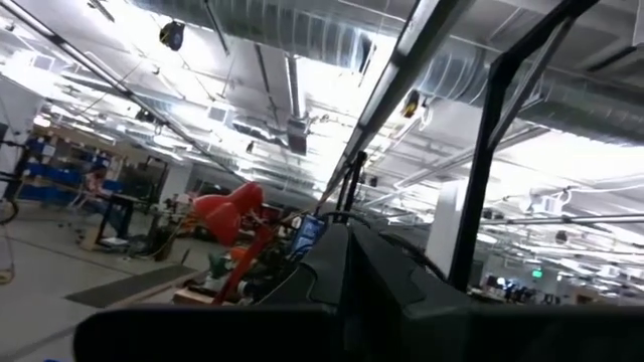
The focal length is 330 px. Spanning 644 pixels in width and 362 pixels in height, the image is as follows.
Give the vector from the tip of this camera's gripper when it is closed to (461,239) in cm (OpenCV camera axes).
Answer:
(30.4, 10.9, 63.4)

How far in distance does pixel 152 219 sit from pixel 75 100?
2.285m

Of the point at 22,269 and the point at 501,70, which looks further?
the point at 22,269

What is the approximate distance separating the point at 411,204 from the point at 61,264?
194.80 inches

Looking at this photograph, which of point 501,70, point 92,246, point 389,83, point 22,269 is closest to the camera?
point 501,70

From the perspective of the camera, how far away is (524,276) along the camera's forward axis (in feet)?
17.239

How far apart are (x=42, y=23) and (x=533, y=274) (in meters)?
7.746

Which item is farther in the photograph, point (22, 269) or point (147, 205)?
point (147, 205)

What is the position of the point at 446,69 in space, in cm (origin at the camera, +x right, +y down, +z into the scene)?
(86.9, -81.1, 230.6)

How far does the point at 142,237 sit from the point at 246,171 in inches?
77.21

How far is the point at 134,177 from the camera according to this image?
5235mm

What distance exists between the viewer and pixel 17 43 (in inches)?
177.14

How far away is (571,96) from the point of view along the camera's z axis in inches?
89.73

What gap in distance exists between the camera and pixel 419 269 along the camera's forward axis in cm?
7.2

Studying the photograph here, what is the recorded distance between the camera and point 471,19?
2177 millimetres

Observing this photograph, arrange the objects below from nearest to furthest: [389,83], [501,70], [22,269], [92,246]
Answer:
[501,70], [389,83], [22,269], [92,246]

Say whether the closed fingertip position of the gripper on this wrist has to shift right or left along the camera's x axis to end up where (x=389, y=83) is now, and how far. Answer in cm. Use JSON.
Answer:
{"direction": "right", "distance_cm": 40.0}

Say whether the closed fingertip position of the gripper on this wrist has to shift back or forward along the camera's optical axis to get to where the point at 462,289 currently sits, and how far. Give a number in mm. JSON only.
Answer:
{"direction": "forward", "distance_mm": 622}

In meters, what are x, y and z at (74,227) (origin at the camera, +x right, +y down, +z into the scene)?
(-4.040, 0.713, 5.233)

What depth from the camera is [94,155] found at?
5.076 meters

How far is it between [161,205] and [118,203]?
62.7 cm

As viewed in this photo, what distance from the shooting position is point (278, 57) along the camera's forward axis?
3.485 meters

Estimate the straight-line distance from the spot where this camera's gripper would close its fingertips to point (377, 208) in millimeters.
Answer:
5693

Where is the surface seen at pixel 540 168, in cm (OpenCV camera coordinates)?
(258.7, -18.4, 385.4)

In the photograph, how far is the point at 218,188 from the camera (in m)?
5.651

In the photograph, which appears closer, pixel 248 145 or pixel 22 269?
pixel 22 269

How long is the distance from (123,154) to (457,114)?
499.3 cm
